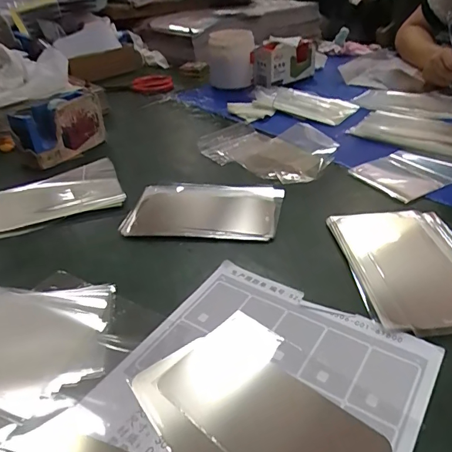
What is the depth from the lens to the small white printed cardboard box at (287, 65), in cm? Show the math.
Opposite edges: (251, 62), (314, 62)
Real size across the line of sight ≈ 13.9 cm
Size in pixels = 314 − 251 = 63 px
Focal length ≈ 420 px
Distance from the camera = focal length × real size / size in pixels = 420 × 13.9 / 63 = 92.7 cm
